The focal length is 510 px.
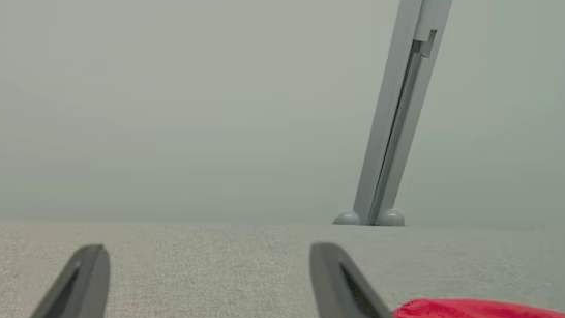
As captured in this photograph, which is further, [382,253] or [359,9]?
[359,9]

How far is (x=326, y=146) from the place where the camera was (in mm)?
736

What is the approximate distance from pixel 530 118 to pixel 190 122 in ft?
1.62

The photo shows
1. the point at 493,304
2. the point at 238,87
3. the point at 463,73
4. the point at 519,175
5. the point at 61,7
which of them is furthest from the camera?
the point at 519,175

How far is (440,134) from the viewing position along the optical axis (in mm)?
773

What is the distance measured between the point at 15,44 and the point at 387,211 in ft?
1.87

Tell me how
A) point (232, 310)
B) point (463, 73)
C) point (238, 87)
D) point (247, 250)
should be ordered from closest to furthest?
point (232, 310)
point (247, 250)
point (238, 87)
point (463, 73)

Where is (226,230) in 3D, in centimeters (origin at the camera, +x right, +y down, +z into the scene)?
(-4.6, 5.9, 41.2)

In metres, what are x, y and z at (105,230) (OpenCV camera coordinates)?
(-0.142, 0.057, 0.391)

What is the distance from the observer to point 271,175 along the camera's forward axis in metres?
0.73

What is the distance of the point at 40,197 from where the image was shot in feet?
2.19

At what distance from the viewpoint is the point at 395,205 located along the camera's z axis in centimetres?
80.3

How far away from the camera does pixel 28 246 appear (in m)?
0.36

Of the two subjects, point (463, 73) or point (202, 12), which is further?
point (463, 73)

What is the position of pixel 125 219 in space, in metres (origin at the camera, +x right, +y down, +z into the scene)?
(-0.222, 0.085, 0.701)

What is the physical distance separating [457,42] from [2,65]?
589 millimetres

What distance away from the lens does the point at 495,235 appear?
0.48m

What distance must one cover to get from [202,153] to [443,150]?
35.6 centimetres

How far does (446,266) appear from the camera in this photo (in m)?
0.39

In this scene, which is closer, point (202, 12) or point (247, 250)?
point (247, 250)

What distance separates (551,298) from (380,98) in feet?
1.34

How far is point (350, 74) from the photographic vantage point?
70.6 cm

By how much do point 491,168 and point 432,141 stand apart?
112 millimetres
